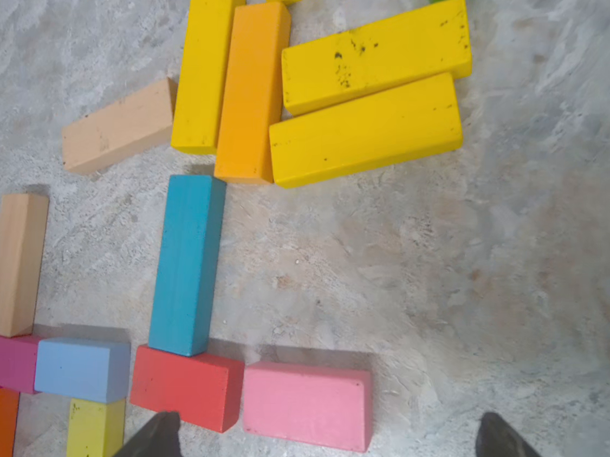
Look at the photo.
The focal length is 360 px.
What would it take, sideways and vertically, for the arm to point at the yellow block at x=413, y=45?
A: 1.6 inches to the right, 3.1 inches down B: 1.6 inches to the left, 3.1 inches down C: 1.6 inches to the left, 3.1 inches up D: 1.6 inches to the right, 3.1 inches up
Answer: D
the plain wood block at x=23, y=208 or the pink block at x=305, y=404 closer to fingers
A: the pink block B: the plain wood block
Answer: A
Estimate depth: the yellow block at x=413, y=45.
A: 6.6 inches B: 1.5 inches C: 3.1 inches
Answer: A
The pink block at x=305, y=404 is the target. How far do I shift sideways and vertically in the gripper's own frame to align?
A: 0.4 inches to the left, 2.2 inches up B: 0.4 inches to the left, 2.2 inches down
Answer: B
